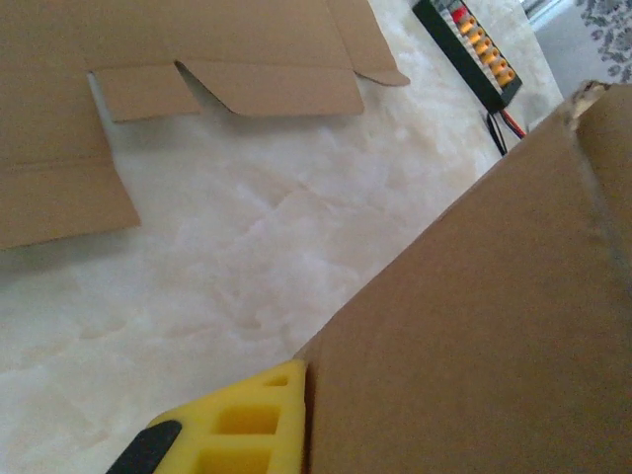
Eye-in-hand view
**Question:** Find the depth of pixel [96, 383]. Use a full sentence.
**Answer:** From the viewpoint of this photo, pixel [96, 383] is 6.7 in away.

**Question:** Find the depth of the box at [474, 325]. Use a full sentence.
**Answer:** From the viewpoint of this photo, the box at [474, 325] is 2.1 in away.

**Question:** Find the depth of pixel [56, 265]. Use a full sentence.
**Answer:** From the viewpoint of this photo, pixel [56, 265] is 7.0 in away.

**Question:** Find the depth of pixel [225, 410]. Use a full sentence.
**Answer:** From the viewpoint of this photo, pixel [225, 410] is 2.8 in away.

